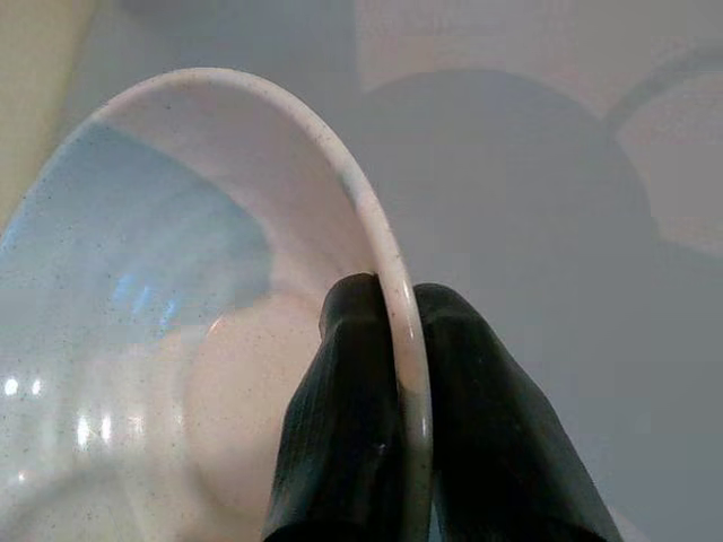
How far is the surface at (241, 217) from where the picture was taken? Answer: about 5.6 inches
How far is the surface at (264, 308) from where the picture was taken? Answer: about 5.8 inches
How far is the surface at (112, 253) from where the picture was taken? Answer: about 6.2 inches
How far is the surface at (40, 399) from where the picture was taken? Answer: about 6.3 inches
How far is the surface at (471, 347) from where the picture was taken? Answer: about 2.6 inches
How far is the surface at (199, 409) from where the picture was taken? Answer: about 6.0 inches
